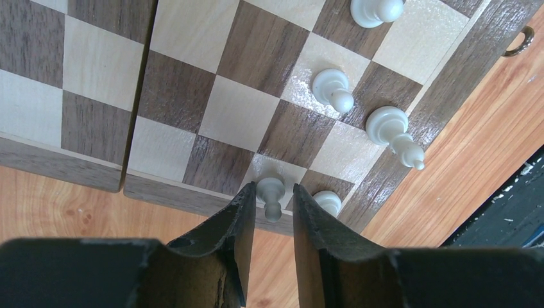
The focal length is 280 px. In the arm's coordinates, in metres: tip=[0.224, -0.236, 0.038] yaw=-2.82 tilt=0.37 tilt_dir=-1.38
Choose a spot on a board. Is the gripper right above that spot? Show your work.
Board: at (96, 58)
Where the gripper would land: (274, 189)
Offset right in the picture ~ -0.072 m
Offset up in the picture ~ 0.068 m
Picture right, in the arm's axes = (cos(yaw), sin(yaw)) = (cos(-2.82), sin(-2.82)) = (-0.949, -0.316)
Picture up, in the arm's axes = (-sin(yaw), cos(yaw)) = (0.316, -0.949)
Move = offset right * picture right + offset up * picture up = -0.072 * (-0.949, -0.316) + 0.068 * (0.316, -0.949) = (0.090, -0.042) m
New position = tip + move = (0.224, -0.236) + (0.090, -0.042) = (0.314, -0.278) m
Distance to move = sqrt(0.090**2 + (-0.042)**2) = 0.099 m
Lined up (within 0.02 m)? 0.099 >= 0.02, so no
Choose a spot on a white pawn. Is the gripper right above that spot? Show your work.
White pawn: at (271, 190)
Where the gripper would land: (274, 189)
Offset right in the picture ~ -0.001 m
Offset up in the picture ~ 0.003 m
Picture right, in the arm's axes = (cos(yaw), sin(yaw)) = (cos(-2.82), sin(-2.82)) = (-0.949, -0.316)
Picture up, in the arm's axes = (-sin(yaw), cos(yaw)) = (0.316, -0.949)
Move = offset right * picture right + offset up * picture up = -0.001 * (-0.949, -0.316) + 0.003 * (0.316, -0.949) = (0.002, -0.003) m
New position = tip + move = (0.224, -0.236) + (0.002, -0.003) = (0.226, -0.239) m
Distance to move = sqrt(0.002**2 + (-0.003)**2) = 0.004 m
Lined up (within 0.02 m)? 0.004 < 0.02, so yes
